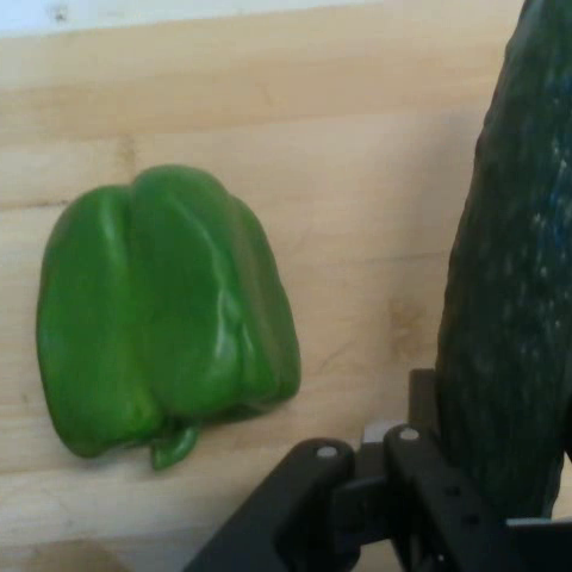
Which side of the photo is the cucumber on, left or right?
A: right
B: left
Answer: A
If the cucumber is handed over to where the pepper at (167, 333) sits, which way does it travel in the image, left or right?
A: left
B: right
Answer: A
